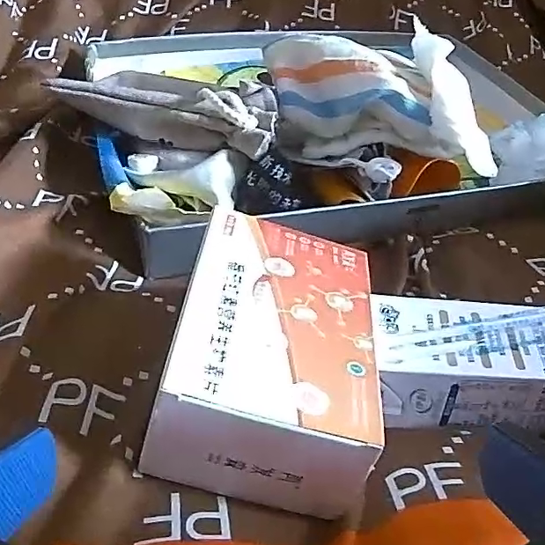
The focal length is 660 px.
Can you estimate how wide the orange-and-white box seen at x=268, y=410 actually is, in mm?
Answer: It measures about 75 mm.
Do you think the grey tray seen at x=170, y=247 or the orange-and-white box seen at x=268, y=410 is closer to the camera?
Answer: The orange-and-white box is nearer.
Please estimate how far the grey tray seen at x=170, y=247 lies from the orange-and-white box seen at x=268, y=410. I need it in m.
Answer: Close to 0.146 m.
